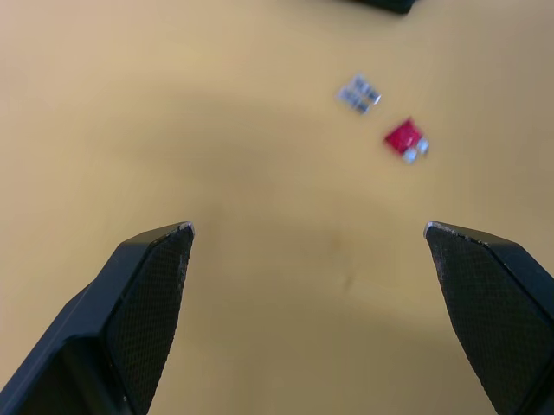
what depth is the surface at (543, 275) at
65 mm
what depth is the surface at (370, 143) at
172 mm
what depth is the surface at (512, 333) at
67 mm
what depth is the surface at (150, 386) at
71 mm
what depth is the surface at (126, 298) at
62 mm
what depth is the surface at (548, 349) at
58 mm
